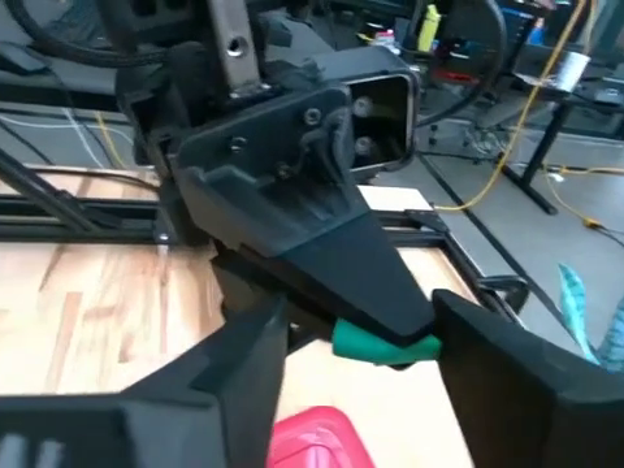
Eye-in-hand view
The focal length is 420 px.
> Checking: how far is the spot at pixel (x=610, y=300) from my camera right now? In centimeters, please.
217.9 cm.
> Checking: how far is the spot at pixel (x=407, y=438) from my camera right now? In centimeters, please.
38.8 cm.
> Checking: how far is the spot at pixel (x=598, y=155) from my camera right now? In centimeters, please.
416.2 cm.
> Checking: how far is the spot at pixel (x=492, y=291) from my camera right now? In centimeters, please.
56.9 cm.
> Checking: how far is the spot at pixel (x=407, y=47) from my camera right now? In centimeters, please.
228.2 cm.
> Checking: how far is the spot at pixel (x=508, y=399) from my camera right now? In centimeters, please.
6.8 cm.
